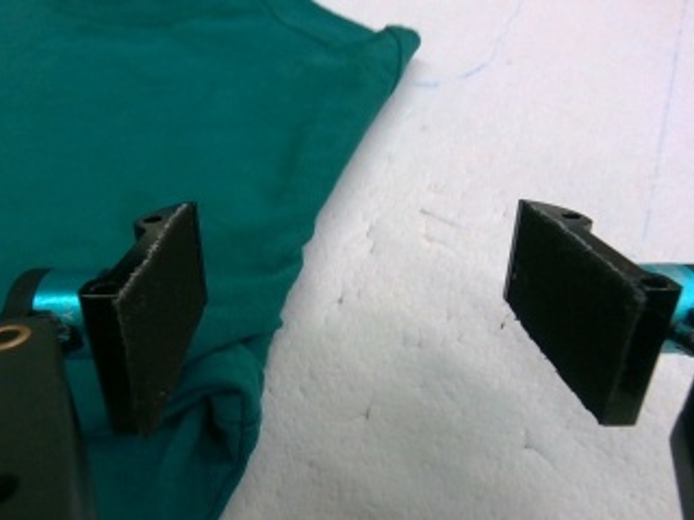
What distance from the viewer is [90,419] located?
0.10 metres

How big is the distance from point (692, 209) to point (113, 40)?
23.9 centimetres

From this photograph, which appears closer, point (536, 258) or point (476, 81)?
point (536, 258)

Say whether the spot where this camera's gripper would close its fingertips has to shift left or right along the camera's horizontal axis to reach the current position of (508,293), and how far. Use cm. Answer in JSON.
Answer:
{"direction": "right", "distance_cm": 3.5}

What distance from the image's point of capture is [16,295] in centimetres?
7.7

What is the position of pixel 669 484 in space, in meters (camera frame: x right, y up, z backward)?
(0.072, -0.050, -0.110)

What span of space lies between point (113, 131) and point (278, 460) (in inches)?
5.27

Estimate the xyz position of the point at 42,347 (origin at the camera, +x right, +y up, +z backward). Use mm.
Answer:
(-43, -12, -63)

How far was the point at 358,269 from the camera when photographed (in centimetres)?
14.3

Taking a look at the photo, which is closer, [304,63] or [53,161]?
[53,161]

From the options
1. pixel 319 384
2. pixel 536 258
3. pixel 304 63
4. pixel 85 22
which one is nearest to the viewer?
pixel 536 258

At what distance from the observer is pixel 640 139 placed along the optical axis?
181mm

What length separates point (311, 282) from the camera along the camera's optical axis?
0.14 meters

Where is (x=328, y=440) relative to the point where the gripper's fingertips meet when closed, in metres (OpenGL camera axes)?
(-0.006, -0.037, 0.000)

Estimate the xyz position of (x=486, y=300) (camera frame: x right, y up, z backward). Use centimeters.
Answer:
(4.0, -1.1, -13.8)

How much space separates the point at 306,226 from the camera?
14.8 cm

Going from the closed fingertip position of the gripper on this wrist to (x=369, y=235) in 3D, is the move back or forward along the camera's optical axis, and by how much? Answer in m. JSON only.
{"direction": "forward", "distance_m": 0.038}

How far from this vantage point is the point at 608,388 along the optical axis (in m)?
0.08

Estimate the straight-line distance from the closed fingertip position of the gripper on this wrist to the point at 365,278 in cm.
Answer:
2.8

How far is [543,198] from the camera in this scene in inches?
6.38

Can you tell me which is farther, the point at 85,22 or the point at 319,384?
the point at 85,22

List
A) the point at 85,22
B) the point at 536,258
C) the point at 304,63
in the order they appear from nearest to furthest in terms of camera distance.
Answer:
the point at 536,258
the point at 304,63
the point at 85,22

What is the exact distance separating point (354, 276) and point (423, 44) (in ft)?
0.44

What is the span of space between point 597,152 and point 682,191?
29mm

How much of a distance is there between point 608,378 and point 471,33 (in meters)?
0.19

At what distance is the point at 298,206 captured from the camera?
0.15m

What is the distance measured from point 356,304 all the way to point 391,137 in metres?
0.07
